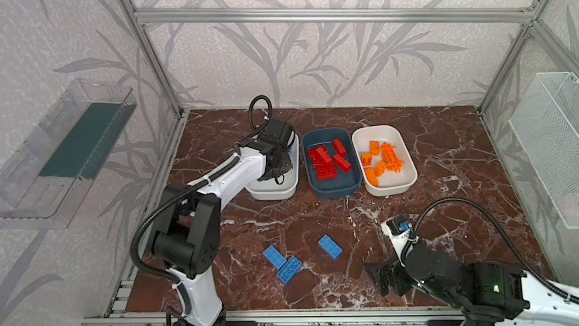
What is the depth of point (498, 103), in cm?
119.2
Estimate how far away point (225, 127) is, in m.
1.18
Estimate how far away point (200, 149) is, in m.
1.11
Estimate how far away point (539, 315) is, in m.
0.48
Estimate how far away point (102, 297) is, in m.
0.85
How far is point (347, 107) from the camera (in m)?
1.24
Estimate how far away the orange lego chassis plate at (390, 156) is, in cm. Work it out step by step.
Physical size: about 11.3 cm
Edges: (382, 141), (397, 171)
Size in pixels = sqrt((397 - 382)^2 + (171 - 141)^2) = 34 px
Focal length: about 320 px
Distance from the camera = focal length * physical size / size in pixels = 320 * 11.3 / 34 = 106.4 cm
